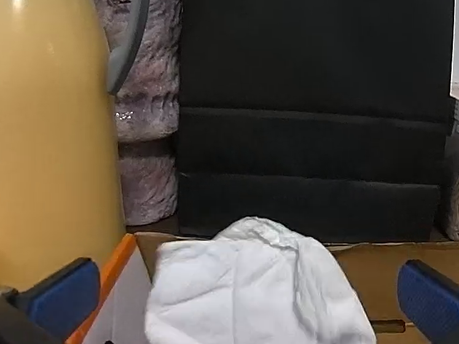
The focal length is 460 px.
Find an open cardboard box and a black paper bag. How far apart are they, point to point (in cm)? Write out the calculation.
Open cardboard box: pixel (453, 255), depth ≈ 28.9 cm
Black paper bag: pixel (314, 80), depth ≈ 41.4 cm
Difference across the image ≈ 16.0 cm
Depth difference = 41.4 − 28.9 = 12.5 cm
Total distance = √(difference across the image² + depth difference²) = √(16.0² + 12.5²) = 20.3 cm
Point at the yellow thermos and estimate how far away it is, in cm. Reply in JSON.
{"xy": [29, 111], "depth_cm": 27.3}
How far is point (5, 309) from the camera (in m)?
0.083
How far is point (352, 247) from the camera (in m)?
0.289
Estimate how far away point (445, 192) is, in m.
0.440
